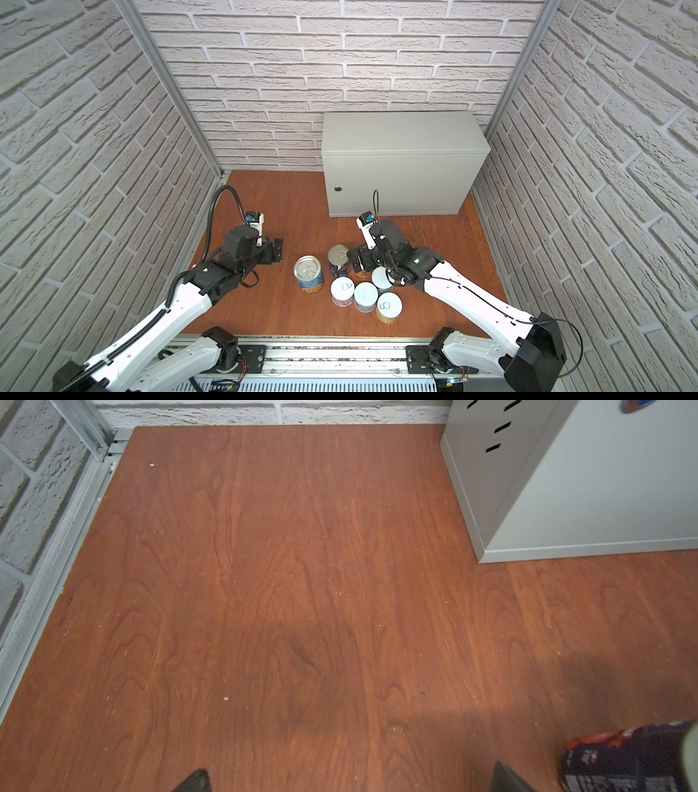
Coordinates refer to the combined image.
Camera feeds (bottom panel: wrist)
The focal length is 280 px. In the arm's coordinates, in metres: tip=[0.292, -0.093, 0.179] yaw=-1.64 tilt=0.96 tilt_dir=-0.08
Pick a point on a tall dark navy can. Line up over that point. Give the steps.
Tall dark navy can: pixel (623, 784)
Where the gripper would land: (344, 783)
Offset right in the image ≈ 0.192 m
Offset up in the image ≈ -0.002 m
Image right, in the arm's axes = (cos(yaw), sin(yaw)) = (cos(-1.64), sin(-1.64)) = (-0.069, -0.998)
Image up, in the arm's axes = (-sin(yaw), cos(yaw)) = (0.998, -0.069)
Move = offset right · image right + offset up · image up = 0.192 · (-0.069, -0.998) + (-0.002) · (0.998, -0.069) = (-0.015, -0.191) m
Goal = tip + move = (0.292, -0.093) + (-0.015, -0.191) = (0.277, -0.284) m
Distance to move = √((-0.015)² + (-0.191)²) = 0.192 m
Already lined up (within 0.02 m)? 0.192 ≥ 0.02, so no
